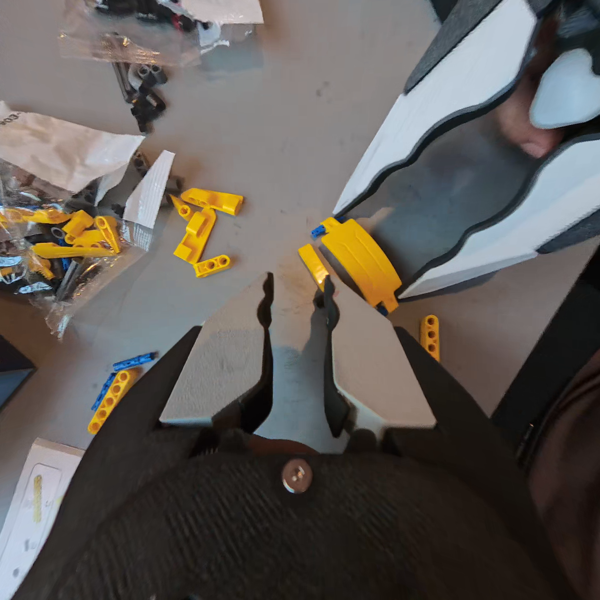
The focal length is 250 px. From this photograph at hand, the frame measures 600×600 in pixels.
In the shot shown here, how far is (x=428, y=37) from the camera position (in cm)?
17.6

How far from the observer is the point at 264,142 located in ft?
0.560

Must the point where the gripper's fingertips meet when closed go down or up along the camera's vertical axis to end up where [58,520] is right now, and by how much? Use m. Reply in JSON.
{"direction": "down", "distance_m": 0.056}

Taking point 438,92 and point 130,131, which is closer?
point 438,92

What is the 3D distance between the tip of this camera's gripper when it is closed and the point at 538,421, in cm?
27.1

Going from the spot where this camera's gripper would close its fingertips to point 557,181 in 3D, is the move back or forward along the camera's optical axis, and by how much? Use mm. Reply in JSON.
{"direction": "back", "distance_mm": 57}

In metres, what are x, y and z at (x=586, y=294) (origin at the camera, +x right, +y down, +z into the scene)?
(0.294, -0.005, 0.258)

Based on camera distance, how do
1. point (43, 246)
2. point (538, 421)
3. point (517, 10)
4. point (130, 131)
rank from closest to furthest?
1. point (517, 10)
2. point (43, 246)
3. point (130, 131)
4. point (538, 421)

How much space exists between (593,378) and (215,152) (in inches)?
14.43

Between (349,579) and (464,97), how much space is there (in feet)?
0.495

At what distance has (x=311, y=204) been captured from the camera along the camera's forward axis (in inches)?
6.58

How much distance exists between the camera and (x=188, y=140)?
17.1 cm

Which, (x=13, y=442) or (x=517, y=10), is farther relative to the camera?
(x=13, y=442)

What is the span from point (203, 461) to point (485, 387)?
0.565 feet

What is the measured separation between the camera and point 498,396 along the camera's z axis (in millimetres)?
156

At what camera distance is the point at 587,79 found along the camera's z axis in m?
0.095

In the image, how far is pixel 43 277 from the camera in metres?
0.151

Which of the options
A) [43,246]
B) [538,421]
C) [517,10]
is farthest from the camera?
[538,421]

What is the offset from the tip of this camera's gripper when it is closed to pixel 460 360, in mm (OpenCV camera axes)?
(101, 53, 6)

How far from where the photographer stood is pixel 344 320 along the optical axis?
0.316 feet

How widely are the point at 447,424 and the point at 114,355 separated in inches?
7.17

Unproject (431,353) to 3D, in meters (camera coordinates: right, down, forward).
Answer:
(0.080, 0.032, 0.153)

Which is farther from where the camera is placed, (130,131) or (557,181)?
(130,131)

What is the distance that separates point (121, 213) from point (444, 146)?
0.214 meters

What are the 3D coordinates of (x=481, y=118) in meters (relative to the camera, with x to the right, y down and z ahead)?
(0.123, -0.123, 0.170)

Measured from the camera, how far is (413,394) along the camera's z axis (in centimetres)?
7.0

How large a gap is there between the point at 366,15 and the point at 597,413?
351 mm
